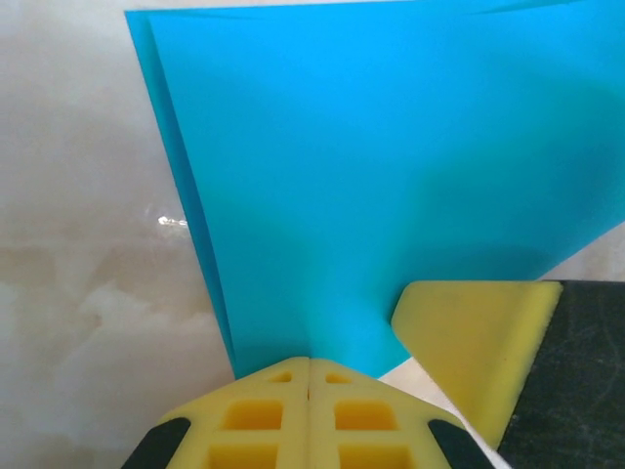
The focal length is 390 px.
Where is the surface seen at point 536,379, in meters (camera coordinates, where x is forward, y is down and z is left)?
(0.067, 0.025, -0.041)

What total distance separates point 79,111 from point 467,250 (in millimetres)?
111

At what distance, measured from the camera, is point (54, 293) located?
0.068 m

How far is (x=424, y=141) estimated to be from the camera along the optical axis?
10.7 cm

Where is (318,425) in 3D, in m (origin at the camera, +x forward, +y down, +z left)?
(0.062, 0.030, -0.002)

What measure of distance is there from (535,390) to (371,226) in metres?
0.051

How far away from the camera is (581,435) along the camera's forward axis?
0.063 m

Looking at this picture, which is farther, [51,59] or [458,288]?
[458,288]

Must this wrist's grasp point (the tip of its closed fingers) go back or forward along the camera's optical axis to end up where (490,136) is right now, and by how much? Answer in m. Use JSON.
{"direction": "forward", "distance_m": 0.027}

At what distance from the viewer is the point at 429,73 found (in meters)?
0.105

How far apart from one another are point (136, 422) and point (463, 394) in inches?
2.60

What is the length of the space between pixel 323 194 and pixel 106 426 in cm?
6.6

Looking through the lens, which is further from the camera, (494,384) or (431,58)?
(431,58)

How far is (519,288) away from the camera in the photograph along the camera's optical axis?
0.072 m

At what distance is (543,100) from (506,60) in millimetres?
24

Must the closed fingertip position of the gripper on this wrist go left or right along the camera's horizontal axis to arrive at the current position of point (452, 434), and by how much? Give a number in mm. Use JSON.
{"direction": "right", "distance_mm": 22}

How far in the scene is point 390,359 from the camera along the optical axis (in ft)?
0.364

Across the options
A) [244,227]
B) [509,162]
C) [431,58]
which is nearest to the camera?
[244,227]

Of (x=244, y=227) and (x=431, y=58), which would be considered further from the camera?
(x=431, y=58)

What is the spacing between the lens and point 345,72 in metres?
0.091

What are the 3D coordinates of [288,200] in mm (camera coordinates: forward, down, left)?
(87, -8, 4)

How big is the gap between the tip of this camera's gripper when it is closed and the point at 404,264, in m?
0.041

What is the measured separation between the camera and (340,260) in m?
0.096

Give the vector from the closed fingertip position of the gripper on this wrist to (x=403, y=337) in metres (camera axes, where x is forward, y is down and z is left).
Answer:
(0.006, -0.008, -0.024)

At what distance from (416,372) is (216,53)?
10.3cm

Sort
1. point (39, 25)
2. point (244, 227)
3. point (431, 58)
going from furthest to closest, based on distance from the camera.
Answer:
point (431, 58)
point (244, 227)
point (39, 25)

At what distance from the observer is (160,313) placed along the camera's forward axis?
0.077 m
